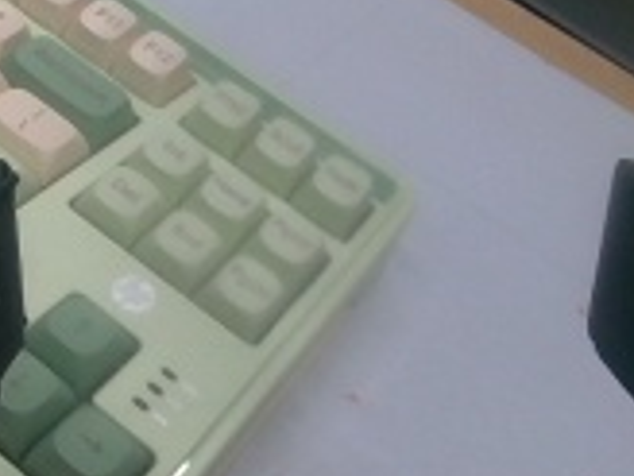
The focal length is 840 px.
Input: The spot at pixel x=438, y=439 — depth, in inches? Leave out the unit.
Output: 9.4
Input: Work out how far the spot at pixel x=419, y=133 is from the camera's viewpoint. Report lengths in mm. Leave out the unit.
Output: 340
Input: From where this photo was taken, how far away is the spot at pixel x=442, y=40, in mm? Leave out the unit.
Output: 403
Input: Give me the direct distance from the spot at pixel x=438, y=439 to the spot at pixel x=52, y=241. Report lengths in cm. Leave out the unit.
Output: 11.8
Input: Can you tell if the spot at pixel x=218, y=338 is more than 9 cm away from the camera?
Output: yes
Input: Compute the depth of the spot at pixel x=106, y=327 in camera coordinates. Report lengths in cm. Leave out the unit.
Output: 18.0
